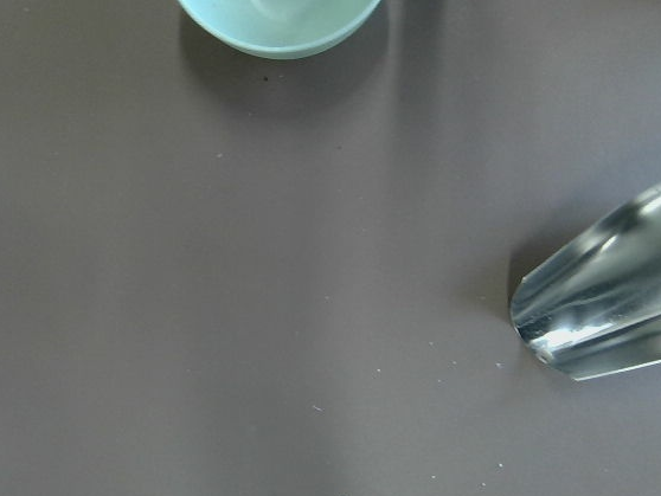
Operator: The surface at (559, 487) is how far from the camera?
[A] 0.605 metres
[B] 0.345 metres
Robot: B
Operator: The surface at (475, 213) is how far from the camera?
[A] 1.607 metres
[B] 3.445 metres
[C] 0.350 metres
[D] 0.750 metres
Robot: C
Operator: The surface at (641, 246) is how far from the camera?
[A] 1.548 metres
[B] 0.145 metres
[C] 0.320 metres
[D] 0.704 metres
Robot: C
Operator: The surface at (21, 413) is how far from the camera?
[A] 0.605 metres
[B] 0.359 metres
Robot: B
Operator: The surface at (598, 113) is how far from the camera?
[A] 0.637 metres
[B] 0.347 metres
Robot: B
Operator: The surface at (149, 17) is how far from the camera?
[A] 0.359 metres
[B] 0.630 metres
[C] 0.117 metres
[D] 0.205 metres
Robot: A
